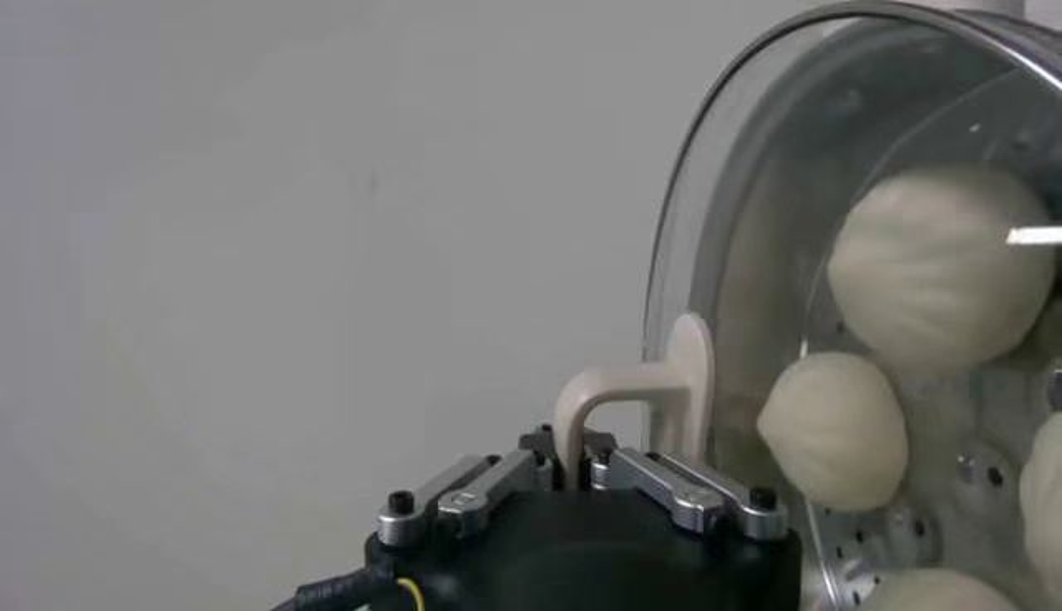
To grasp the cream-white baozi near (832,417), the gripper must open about 6.0 centimetres.
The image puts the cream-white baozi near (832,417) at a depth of 25.0 centimetres.
